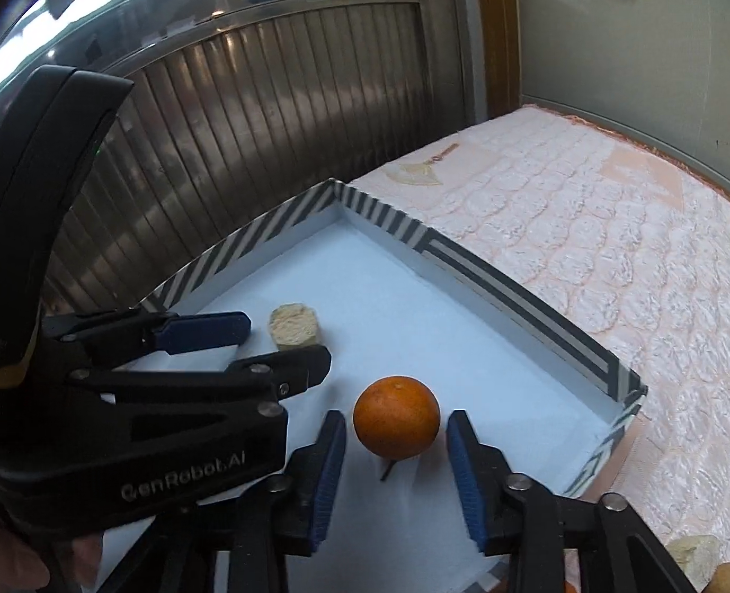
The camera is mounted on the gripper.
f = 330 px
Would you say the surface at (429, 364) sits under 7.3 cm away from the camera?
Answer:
No.
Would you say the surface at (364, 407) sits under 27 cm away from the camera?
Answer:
Yes.
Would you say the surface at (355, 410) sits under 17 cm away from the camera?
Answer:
Yes.
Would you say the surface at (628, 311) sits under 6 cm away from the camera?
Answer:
No.
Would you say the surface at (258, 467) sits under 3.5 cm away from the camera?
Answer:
No.
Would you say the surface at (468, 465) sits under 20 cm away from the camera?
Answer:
Yes.
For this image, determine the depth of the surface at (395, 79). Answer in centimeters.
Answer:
42.0
